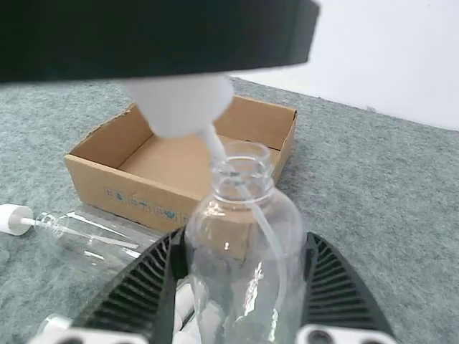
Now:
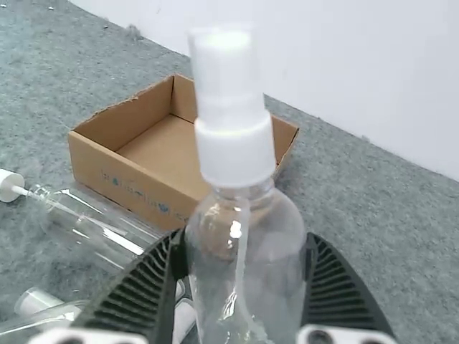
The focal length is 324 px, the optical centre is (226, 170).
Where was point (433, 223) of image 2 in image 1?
[457, 183]
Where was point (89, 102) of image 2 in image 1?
[86, 125]
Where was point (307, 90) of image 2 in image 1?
[302, 72]
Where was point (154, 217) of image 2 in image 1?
[163, 225]
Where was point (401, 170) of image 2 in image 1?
[414, 134]
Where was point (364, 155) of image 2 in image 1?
[372, 126]
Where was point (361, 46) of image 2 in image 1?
[348, 15]
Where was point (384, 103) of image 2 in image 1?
[384, 69]
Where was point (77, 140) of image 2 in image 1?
[74, 162]
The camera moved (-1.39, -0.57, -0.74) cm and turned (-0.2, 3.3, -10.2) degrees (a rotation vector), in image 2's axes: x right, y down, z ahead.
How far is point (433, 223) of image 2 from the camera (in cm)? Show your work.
Match in image 1: (457, 183)
Lens distortion: small
Without the rotation = (457, 183) rotated by (0.2, -3.3, 10.2) degrees = (424, 219)
Disparity in x = 424 - 433 = -9 px, too small to triangulate
Estimated depth ≈ 34.1 cm
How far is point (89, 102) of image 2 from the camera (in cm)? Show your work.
Match in image 1: (86, 125)
Lens distortion: small
Without the rotation = (86, 125) rotated by (0.2, -3.3, 10.2) degrees = (74, 96)
Disparity in x = 74 - 89 = -15 px
Pixels from centre = 74 - 226 = -152 px
Depth = (focal length * move right - pixels from centre * move ahead) / disparity = (324 * (-1.39) - (-152) * (-0.74)) / (-15) = (-450.36 - 112.48) / (-15) = -562.84 / (-15) = 37.5 cm
